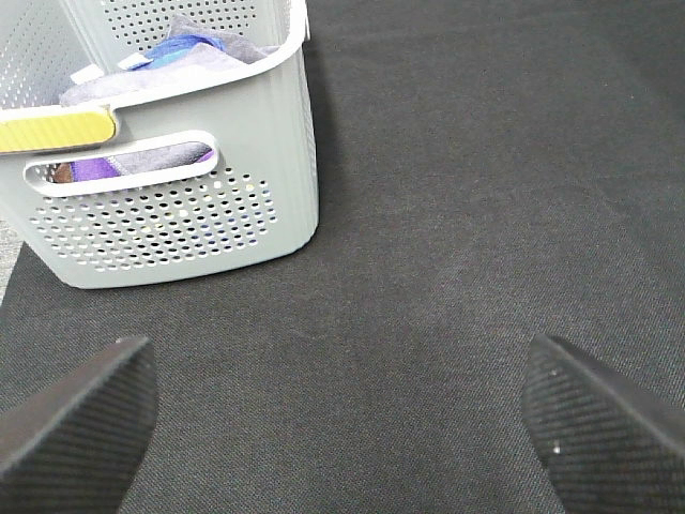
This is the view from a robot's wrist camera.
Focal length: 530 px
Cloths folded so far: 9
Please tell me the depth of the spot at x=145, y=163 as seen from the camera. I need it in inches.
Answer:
14.9 inches
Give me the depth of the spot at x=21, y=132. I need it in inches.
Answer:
11.5 inches
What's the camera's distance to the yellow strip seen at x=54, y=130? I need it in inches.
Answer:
11.5 inches
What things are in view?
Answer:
I see a grey plastic basket with holes and a yellow piece on its rim, some grey, blue and purple fabric inside it, a dark cloth surface, and my two gripper fingers.
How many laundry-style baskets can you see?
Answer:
I can see one basket.
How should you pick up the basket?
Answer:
Grip it firmly by the handle.
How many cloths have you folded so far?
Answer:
9 cloths
